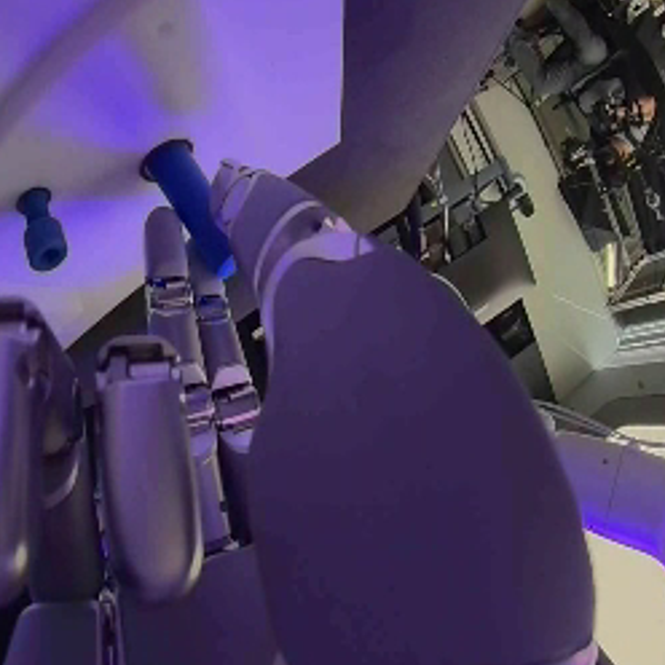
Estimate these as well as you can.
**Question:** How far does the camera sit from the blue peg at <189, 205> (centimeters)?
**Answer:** 12.1 centimeters.

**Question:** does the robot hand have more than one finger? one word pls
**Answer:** Yes

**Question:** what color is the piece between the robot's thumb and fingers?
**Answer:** It's blue.

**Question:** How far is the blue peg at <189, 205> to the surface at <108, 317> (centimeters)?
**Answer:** 15.6 centimeters.

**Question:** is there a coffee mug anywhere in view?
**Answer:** No, there's no coffee mug in view.

